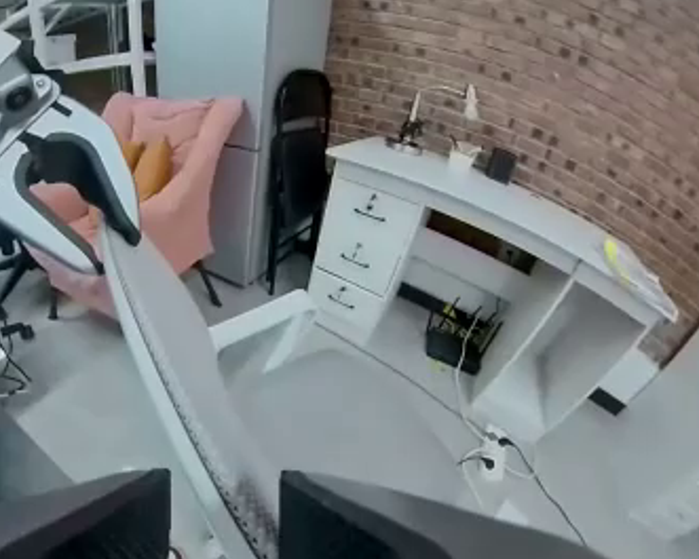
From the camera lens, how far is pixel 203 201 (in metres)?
1.047

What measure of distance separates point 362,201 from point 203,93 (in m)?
0.735

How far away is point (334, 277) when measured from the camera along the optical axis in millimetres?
1343

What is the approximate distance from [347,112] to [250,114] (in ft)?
2.083

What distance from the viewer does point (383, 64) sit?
140.7 cm

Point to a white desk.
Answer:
(541, 241)

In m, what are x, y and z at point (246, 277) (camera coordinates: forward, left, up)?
(1.470, 0.484, 0.016)

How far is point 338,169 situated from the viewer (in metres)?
1.142

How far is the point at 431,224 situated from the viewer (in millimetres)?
1633

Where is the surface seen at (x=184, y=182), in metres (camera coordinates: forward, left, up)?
(0.911, 0.502, 0.329)

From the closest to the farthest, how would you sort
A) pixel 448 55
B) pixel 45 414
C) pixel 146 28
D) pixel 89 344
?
pixel 45 414, pixel 89 344, pixel 448 55, pixel 146 28

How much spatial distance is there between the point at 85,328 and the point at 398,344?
1.443m

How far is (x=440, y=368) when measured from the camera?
1.502 m

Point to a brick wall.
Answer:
(605, 1)

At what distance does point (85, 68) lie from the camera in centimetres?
108.4

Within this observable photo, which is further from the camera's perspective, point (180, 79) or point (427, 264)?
point (427, 264)

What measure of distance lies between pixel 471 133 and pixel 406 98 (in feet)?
1.069

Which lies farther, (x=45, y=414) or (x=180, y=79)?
(x=180, y=79)

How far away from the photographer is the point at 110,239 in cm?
17.0
